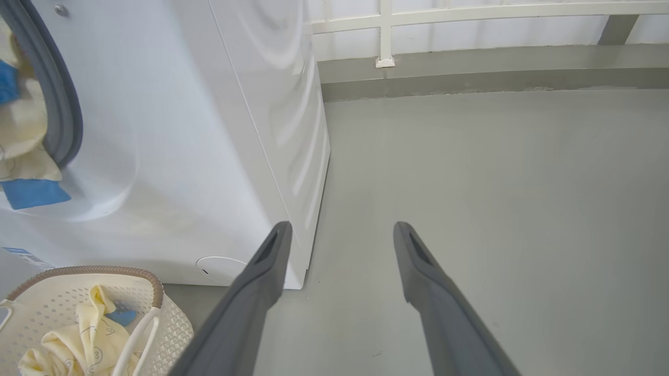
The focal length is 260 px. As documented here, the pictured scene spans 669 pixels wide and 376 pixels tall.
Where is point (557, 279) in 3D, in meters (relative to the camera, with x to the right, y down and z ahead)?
(0.351, 0.149, 0.396)

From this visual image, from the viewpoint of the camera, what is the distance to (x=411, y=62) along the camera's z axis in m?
0.908

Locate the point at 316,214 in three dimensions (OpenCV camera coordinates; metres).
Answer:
(-0.040, 0.058, 0.517)

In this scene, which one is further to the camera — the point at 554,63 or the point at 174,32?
the point at 554,63

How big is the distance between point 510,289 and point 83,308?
0.658 metres

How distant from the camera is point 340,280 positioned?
17.41 inches

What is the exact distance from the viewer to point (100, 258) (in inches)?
16.02

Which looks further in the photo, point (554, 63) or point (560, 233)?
point (554, 63)

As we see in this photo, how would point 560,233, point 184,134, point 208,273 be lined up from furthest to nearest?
1. point 560,233
2. point 208,273
3. point 184,134

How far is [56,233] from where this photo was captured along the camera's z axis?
36.0cm

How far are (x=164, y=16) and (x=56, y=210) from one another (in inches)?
14.08

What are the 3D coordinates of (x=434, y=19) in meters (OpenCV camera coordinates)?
(0.304, -0.520, 0.793)

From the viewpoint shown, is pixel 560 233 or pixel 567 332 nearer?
pixel 567 332

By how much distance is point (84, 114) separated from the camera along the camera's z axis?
0.771 ft

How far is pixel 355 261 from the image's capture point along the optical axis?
0.465m

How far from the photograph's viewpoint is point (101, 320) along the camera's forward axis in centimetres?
36.3

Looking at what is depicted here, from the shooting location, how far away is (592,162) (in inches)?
22.02

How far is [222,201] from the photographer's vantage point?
10.66 inches

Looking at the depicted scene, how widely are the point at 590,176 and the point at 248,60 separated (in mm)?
696

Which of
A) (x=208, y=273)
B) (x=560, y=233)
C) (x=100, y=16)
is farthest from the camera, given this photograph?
(x=560, y=233)

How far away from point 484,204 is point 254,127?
0.475 m

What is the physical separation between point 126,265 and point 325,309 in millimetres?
342

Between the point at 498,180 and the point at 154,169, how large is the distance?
0.619 metres
